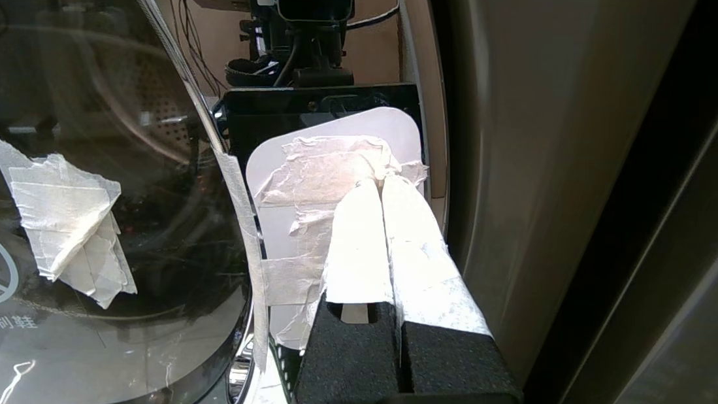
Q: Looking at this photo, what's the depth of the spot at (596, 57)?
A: 14.3 cm
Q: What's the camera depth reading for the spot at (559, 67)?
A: 14.5 cm
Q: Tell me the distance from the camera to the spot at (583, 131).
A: 16.0 cm
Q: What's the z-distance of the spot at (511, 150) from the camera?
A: 16.5 cm
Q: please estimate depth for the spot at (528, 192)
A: 17.8 cm
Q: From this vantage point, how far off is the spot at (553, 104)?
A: 15.3 cm
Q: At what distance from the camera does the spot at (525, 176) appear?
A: 17.2 cm
